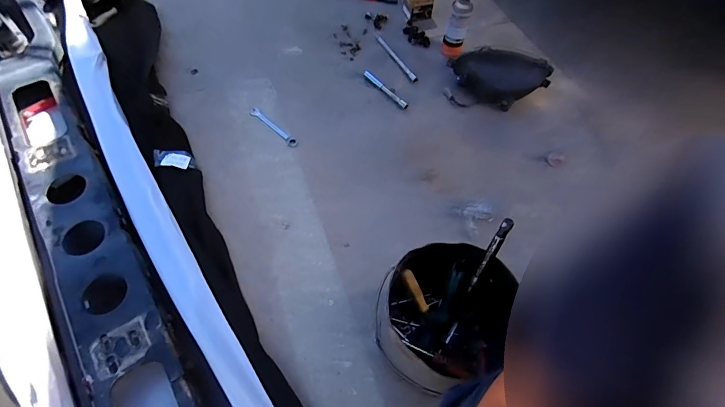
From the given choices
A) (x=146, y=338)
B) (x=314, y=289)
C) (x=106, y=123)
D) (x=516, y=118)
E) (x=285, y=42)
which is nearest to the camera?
(x=146, y=338)

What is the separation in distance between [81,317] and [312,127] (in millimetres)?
668

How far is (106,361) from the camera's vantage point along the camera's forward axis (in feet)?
2.155

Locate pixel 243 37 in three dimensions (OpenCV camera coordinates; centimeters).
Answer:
(-41.3, -57.7, 130.5)

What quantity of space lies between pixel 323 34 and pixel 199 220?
30.28 inches

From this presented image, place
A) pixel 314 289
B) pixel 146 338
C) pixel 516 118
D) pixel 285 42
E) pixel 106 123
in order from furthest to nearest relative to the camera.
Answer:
1. pixel 285 42
2. pixel 516 118
3. pixel 106 123
4. pixel 314 289
5. pixel 146 338

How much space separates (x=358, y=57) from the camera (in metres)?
1.194

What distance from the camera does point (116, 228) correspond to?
31.36 inches

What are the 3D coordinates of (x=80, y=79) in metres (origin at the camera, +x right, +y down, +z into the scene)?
(-0.752, -0.332, 1.002)

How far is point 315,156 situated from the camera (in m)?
1.000

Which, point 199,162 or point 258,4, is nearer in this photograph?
point 199,162

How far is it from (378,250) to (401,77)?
0.572 metres

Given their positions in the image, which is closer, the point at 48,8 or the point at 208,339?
the point at 208,339

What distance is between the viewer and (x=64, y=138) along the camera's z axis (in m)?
0.894

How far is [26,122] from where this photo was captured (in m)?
1.010

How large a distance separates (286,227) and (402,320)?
340 mm

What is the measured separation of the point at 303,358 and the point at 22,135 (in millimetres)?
857

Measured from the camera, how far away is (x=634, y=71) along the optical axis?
1193 millimetres

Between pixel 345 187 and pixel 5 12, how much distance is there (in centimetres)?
111.6

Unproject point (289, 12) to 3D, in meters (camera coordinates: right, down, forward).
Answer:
(-0.252, -0.658, 1.297)

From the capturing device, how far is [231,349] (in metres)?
0.686

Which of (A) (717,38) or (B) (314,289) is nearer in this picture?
(B) (314,289)

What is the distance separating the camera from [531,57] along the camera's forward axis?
3.328ft
